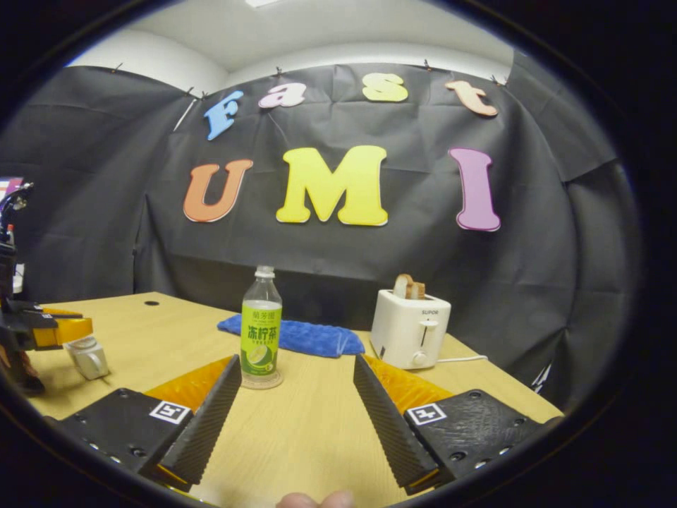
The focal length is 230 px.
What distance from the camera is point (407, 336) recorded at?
383 millimetres

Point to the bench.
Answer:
[300, 437]

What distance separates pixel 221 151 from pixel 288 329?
892mm

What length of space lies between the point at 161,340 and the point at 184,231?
580 millimetres

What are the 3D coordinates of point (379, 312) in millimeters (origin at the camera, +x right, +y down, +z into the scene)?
(104, 160, 527)

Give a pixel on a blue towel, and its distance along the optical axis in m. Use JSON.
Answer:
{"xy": [300, 335], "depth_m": 0.513}

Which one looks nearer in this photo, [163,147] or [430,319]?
[430,319]

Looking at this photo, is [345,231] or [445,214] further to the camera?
[345,231]

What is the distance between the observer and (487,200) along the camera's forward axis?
0.522m

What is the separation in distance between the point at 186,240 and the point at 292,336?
624mm

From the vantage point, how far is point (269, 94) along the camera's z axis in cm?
84.7

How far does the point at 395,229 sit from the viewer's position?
0.625 metres

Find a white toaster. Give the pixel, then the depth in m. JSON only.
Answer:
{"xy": [410, 330], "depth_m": 0.382}

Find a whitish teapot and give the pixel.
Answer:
(88, 356)

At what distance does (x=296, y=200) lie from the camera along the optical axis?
2.324 feet

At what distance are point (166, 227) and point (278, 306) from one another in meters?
0.848

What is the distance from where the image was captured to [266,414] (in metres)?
0.216

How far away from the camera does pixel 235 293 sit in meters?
0.697

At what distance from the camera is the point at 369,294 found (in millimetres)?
633

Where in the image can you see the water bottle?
(261,337)

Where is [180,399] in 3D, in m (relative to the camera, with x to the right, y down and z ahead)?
(-0.069, 0.077, 0.063)

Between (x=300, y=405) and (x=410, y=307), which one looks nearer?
(x=300, y=405)
